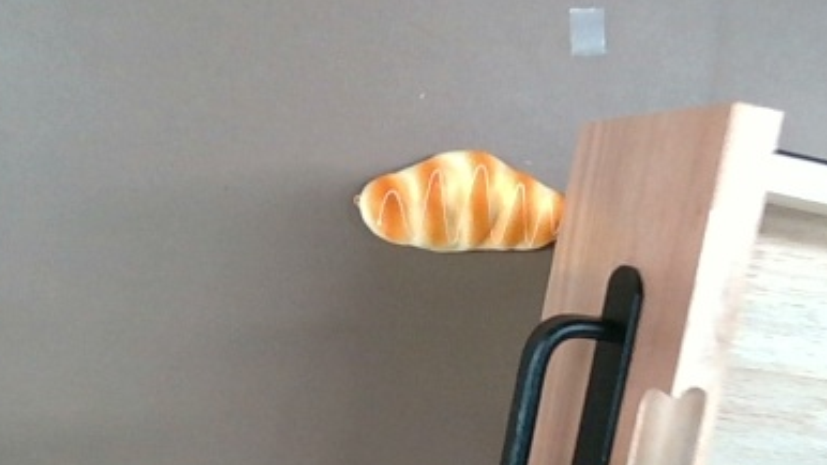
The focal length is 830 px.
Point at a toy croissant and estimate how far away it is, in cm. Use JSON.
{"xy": [461, 200], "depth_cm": 50.9}
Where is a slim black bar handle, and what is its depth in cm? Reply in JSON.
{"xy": [613, 331], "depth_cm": 29.3}
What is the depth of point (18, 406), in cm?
50.6
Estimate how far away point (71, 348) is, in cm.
50.8
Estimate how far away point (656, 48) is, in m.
0.558
